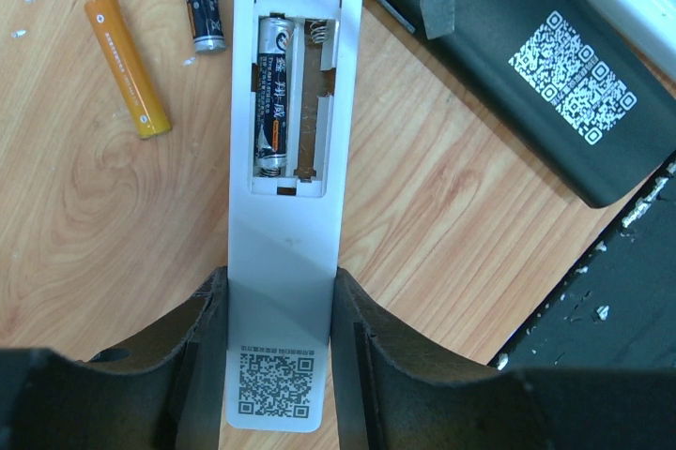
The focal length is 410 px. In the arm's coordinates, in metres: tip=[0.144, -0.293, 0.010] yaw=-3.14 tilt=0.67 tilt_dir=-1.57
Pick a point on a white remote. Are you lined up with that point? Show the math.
White remote: pixel (284, 225)
Spot straight below the gripper: (281, 276)
Gap right in the image ≈ 0.000 m
Gap up in the image ≈ 0.024 m
Image right, in the arm's axes = (cos(yaw), sin(yaw)) = (cos(-3.14), sin(-3.14)) = (-1.000, -0.002)
Image up, in the arm's axes = (-sin(yaw), cos(yaw)) = (0.002, -1.000)
Move = gap right * image right + gap up * image up = 0.000 * (-1.000, -0.002) + 0.024 * (0.002, -1.000) = (0.000, -0.024) m
Goal = tip + move = (0.144, -0.293) + (0.000, -0.024) = (0.144, -0.317) m
Distance to move = sqrt(0.000^2 + (-0.024)^2) = 0.024 m
Lined up (within 0.02 m)? 0.024 >= 0.02, so no
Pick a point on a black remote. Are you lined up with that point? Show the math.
Black remote: pixel (565, 94)
Spot straight below the gripper: (281, 276)
Gap right in the image ≈ 0.087 m
Gap up in the image ≈ 0.065 m
Image right, in the arm's axes = (cos(yaw), sin(yaw)) = (cos(-3.14), sin(-3.14)) = (-1.000, -0.002)
Image up, in the arm's axes = (-sin(yaw), cos(yaw)) = (0.002, -1.000)
Move = gap right * image right + gap up * image up = 0.087 * (-1.000, -0.002) + 0.065 * (0.002, -1.000) = (-0.087, -0.065) m
Goal = tip + move = (0.144, -0.293) + (-0.087, -0.065) = (0.057, -0.358) m
Distance to move = sqrt((-0.087)^2 + (-0.065)^2) = 0.109 m
Lined up (within 0.02 m)? 0.109 >= 0.02, so no
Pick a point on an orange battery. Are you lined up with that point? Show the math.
Orange battery: pixel (128, 67)
Spot straight below the gripper: (281, 276)
Gap right in the image ≈ -0.050 m
Gap up in the image ≈ 0.071 m
Image right, in the arm's axes = (cos(yaw), sin(yaw)) = (cos(-3.14), sin(-3.14)) = (-1.000, -0.002)
Image up, in the arm's axes = (-sin(yaw), cos(yaw)) = (0.002, -1.000)
Move = gap right * image right + gap up * image up = -0.050 * (-1.000, -0.002) + 0.071 * (0.002, -1.000) = (0.050, -0.071) m
Goal = tip + move = (0.144, -0.293) + (0.050, -0.071) = (0.194, -0.364) m
Distance to move = sqrt(0.050^2 + (-0.071)^2) = 0.087 m
Lined up (within 0.02 m)? 0.087 >= 0.02, so no
